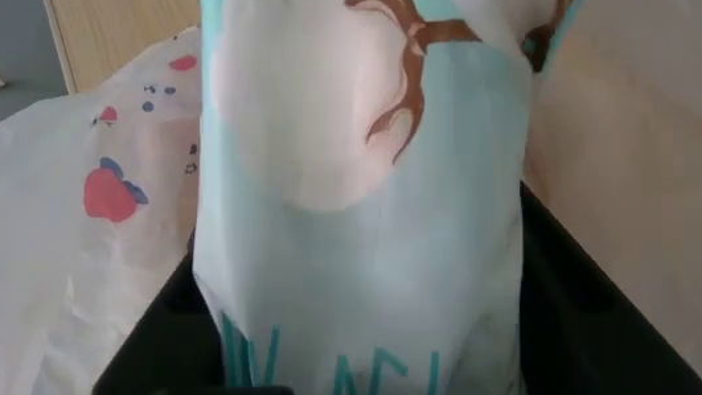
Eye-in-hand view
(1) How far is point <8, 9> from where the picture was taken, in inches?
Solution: 58
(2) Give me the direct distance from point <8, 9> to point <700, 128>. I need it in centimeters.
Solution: 198
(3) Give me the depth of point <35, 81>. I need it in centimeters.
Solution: 137
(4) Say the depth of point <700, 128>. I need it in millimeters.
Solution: 253
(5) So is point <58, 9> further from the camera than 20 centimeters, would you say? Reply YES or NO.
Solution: YES.
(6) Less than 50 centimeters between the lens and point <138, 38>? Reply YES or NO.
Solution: YES.
